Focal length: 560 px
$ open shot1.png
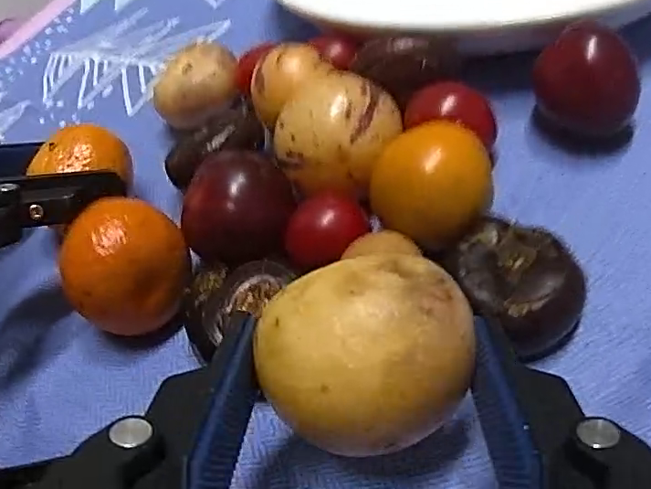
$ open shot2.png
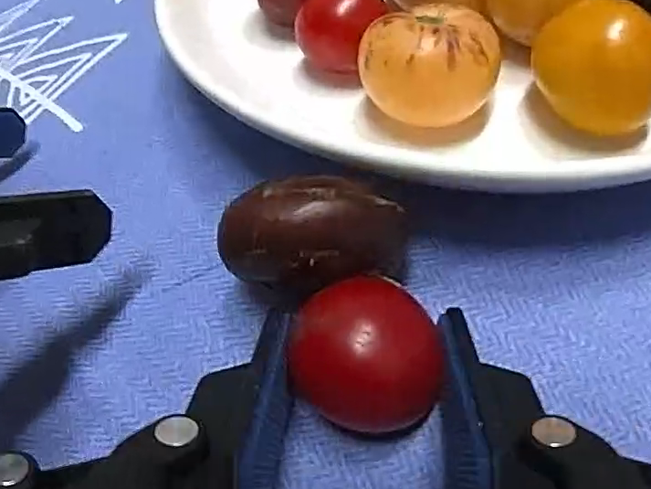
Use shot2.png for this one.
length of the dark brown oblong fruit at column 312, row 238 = 4.1 cm
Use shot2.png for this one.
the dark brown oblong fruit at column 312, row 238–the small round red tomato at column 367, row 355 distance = 2.6 cm
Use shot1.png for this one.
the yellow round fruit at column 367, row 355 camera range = 9.6 cm
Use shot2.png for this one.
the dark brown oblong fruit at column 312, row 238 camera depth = 11.4 cm
